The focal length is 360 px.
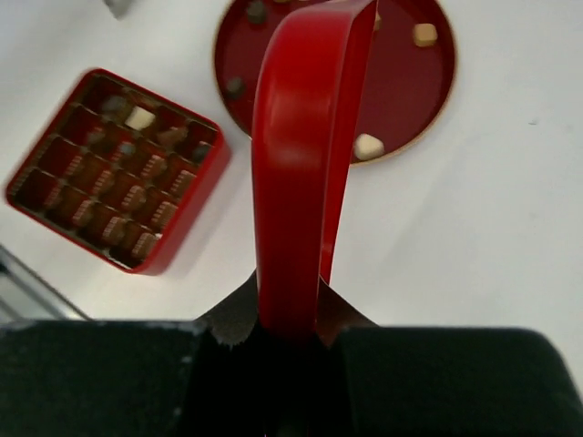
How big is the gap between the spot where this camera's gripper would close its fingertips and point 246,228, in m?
0.274

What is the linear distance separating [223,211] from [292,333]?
35.5 cm

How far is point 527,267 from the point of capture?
39.9 cm

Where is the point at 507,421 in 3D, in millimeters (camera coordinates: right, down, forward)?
(17, 17, 29)

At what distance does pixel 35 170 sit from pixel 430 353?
0.473m

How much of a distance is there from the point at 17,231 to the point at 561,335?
0.637 metres

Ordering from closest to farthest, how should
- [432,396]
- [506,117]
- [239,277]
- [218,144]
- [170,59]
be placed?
[432,396]
[218,144]
[239,277]
[506,117]
[170,59]

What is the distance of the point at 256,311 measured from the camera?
0.285 feet

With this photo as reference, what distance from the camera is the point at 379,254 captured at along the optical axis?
408 millimetres

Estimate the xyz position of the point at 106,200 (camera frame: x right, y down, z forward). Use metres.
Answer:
(-0.208, -0.019, 0.396)

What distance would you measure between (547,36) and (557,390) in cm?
58.2

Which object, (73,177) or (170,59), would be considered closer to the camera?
(73,177)

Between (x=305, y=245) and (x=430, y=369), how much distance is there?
3.5 cm

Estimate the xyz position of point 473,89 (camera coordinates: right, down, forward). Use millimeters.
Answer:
(227, -162, 445)

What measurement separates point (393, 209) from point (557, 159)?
209mm

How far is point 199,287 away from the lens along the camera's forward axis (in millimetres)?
407

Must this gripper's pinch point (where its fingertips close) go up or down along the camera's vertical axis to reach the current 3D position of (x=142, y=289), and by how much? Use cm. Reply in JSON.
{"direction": "down", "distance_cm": 6.4}

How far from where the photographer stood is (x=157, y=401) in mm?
30

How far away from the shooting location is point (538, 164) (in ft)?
1.387

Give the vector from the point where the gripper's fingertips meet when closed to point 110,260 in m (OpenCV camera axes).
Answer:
(-0.181, 0.025, 0.208)

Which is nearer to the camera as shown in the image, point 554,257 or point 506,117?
point 554,257

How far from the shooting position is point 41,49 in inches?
18.71

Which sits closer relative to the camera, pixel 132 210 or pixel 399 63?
pixel 132 210

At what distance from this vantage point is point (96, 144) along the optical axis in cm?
41.3

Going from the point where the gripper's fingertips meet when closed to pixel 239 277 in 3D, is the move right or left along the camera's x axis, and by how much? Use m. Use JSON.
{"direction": "left", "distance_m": 0.059}

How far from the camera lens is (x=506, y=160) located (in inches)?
16.73

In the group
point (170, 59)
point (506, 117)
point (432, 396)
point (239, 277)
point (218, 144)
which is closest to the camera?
point (432, 396)
